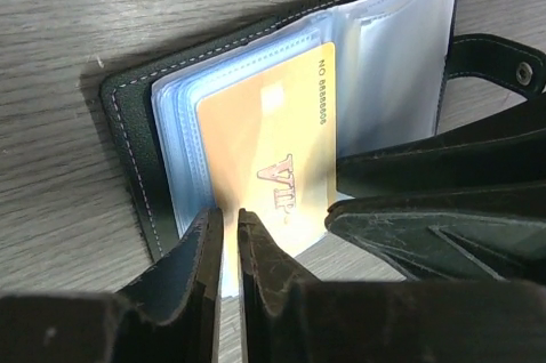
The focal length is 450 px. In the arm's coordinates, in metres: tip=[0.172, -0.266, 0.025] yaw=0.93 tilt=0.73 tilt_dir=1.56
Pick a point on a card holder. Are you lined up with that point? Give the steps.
Card holder: at (388, 105)
Spot straight below the gripper: (206, 201)
Offset right in the picture ≈ 0.084 m
Offset up in the picture ≈ 0.021 m
Picture right, in the arm's axes = (cos(yaw), sin(yaw)) = (cos(0.93), sin(0.93)) = (0.598, 0.802)
Picture up, in the arm's axes = (-sin(yaw), cos(yaw)) = (-0.802, 0.598)
Move = offset right * picture right + offset up * picture up = 0.084 * (0.598, 0.802) + 0.021 * (-0.802, 0.598) = (0.033, 0.080) m
New position = tip + move = (0.172, -0.266) + (0.033, 0.080) = (0.205, -0.186) m
Length of the move = sqrt(0.033^2 + 0.080^2) = 0.087 m
Lined up (within 0.02 m)? 0.087 >= 0.02, so no
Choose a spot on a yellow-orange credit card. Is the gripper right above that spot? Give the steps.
Yellow-orange credit card: at (269, 127)
Spot straight below the gripper: (206, 201)
Offset right in the picture ≈ 0.018 m
Offset up in the picture ≈ 0.028 m
Picture right, in the arm's axes = (cos(yaw), sin(yaw)) = (cos(0.93), sin(0.93)) = (0.598, 0.802)
Picture up, in the arm's axes = (-sin(yaw), cos(yaw)) = (-0.802, 0.598)
Move = offset right * picture right + offset up * picture up = 0.018 * (0.598, 0.802) + 0.028 * (-0.802, 0.598) = (-0.012, 0.031) m
New position = tip + move = (0.172, -0.266) + (-0.012, 0.031) = (0.160, -0.235) m
Length of the move = sqrt((-0.012)^2 + 0.031^2) = 0.033 m
Lined up (within 0.02 m)? 0.033 >= 0.02, so no
